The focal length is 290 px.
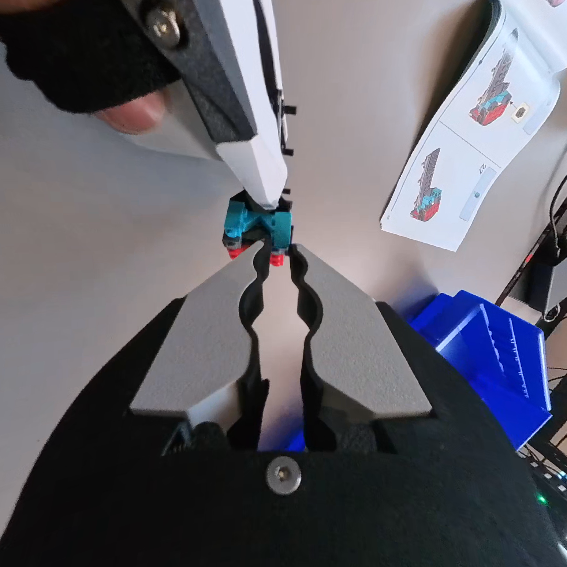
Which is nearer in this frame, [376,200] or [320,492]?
[320,492]

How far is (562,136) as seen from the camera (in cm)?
32.8

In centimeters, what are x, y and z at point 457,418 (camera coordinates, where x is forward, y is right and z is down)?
(6.5, 3.8, 2.9)

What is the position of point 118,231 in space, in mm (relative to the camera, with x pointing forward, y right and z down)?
(185, -104, -33)

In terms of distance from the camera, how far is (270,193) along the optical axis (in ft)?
0.421

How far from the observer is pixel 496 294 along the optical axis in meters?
0.425

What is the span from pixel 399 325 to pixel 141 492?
0.240ft

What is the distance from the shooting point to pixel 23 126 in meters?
0.146

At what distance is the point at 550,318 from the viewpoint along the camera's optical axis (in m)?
0.514

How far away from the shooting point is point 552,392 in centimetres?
169.7

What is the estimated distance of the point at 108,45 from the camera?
0.220ft

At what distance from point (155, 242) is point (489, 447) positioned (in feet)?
0.647

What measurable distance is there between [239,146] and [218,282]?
0.149 feet

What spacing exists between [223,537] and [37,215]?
7.54 inches

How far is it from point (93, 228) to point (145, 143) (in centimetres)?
9.6

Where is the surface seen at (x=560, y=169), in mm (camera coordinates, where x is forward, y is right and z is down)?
(355, 339, -141)

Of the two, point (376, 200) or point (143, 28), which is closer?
point (143, 28)

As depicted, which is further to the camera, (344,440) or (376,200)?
(376,200)

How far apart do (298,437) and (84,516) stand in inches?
13.70

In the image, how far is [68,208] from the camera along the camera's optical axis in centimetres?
16.9

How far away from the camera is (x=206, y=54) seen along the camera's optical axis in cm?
5.9
